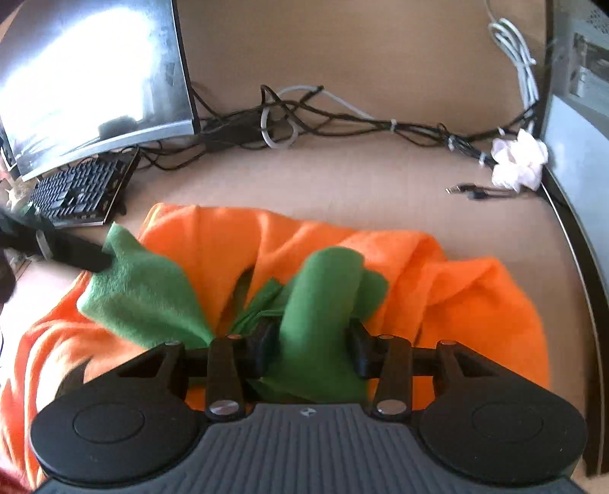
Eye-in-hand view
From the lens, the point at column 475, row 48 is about 25.0 centimetres away.
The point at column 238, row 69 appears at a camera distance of 37.0 centimetres.
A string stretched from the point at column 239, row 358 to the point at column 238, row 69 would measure 44.2 centimetres.
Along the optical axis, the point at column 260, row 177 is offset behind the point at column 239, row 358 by 24.9 centimetres.
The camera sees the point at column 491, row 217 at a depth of 23.6 centimetres.
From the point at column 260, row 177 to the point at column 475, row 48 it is 34.3 centimetres.
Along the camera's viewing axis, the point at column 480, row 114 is 31.2 centimetres out.
